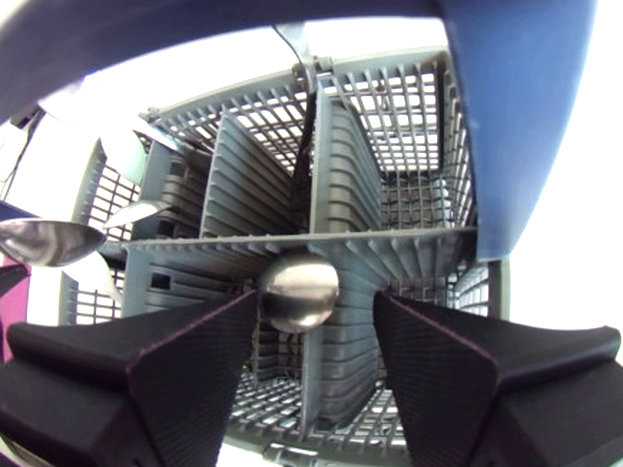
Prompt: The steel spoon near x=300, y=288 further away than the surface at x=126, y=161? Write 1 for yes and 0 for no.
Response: 0

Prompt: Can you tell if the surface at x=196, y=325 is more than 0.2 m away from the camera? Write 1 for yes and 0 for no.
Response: 0

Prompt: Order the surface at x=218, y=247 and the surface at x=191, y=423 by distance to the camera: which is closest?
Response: surface at x=191, y=423

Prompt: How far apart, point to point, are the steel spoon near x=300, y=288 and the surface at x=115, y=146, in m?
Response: 0.118

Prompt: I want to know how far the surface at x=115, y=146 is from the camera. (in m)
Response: 0.139

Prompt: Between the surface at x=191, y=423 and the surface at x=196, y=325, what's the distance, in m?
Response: 0.026

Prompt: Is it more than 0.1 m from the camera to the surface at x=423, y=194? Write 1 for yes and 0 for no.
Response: 1

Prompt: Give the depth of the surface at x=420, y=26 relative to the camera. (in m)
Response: 0.250

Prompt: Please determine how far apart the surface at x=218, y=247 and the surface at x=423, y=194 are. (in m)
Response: 0.129

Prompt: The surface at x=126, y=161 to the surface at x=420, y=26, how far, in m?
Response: 0.274

